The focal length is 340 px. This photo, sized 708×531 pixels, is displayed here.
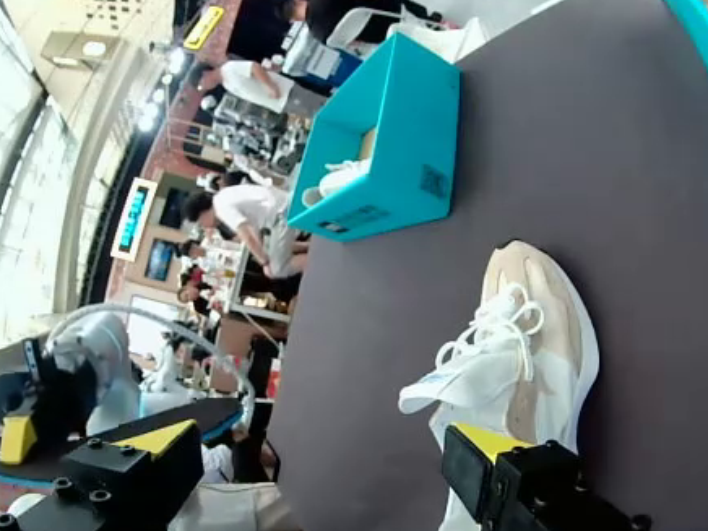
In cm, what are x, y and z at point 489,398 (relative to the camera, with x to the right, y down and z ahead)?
(8.4, 7.9, 18.6)

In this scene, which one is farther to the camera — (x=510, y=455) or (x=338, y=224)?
(x=338, y=224)

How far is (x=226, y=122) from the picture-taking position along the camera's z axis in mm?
4245

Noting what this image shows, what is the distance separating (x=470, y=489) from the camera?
0.270 feet

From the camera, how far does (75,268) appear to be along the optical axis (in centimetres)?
517.4

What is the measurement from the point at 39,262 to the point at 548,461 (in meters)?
7.283

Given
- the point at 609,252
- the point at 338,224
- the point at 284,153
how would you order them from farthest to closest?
1. the point at 284,153
2. the point at 338,224
3. the point at 609,252

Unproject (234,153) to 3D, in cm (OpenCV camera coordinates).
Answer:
(-167.8, -165.6, 455.0)

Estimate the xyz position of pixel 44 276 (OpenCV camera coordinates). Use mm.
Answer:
(-5895, 12, 4577)

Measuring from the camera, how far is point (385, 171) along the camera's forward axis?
0.434 meters

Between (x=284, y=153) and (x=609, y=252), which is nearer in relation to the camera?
(x=609, y=252)

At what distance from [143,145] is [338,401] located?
7009 millimetres

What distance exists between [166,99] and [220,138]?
2.128 metres

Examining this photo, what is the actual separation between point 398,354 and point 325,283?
0.361m

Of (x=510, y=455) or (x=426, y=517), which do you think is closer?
(x=510, y=455)

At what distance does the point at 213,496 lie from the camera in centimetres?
80.9

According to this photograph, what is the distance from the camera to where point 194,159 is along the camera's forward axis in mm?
5888

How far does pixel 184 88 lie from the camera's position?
5276 millimetres

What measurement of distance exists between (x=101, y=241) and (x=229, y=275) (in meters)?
5.099

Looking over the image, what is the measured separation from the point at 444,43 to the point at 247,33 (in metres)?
5.524

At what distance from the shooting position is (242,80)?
8.112 ft

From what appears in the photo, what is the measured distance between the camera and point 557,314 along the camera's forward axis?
0.240 m

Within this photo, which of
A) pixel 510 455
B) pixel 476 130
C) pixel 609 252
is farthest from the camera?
pixel 476 130
